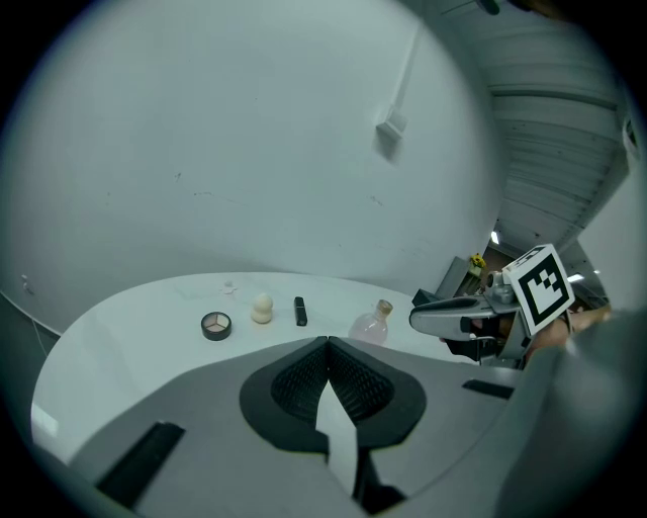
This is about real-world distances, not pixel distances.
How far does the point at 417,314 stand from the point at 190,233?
1.734 feet

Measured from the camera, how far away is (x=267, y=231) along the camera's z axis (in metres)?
0.412

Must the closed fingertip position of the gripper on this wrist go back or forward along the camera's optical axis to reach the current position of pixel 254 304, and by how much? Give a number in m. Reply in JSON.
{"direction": "forward", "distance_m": 0.147}

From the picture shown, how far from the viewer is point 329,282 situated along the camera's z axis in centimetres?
51.3

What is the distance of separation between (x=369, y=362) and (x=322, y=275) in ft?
1.575

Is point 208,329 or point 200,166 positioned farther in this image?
point 200,166

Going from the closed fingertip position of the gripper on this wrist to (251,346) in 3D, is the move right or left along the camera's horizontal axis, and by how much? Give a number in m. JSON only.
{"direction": "left", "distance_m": 0.130}

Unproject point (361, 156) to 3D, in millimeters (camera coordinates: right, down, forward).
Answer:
(110, -320, 410)

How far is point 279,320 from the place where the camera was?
293 mm

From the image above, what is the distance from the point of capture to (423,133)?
435 mm

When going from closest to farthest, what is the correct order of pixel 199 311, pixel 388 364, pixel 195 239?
1. pixel 388 364
2. pixel 199 311
3. pixel 195 239

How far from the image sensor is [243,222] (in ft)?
1.234

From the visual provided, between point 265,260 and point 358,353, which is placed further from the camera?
point 265,260

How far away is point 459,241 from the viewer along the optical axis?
2.820 ft

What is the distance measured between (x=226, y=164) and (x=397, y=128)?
1.646 feet

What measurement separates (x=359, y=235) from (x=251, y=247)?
1.176 ft

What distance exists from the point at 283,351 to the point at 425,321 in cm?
17.6

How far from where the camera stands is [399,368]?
6.1cm

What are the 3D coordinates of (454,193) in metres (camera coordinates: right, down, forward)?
(0.698, -0.361, 0.643)

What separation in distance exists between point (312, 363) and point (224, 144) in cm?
46.0

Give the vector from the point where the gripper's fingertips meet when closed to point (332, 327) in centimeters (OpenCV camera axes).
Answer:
(0.7, 9.7, 21.5)

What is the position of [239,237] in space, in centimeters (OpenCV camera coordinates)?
(-23.9, -6.4, 38.9)

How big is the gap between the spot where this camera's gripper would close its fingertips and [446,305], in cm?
16.7

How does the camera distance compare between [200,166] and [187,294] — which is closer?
[187,294]

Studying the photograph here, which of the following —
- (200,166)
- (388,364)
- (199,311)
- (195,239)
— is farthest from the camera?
(195,239)

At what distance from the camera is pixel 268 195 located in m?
0.373

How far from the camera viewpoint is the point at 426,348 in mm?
335
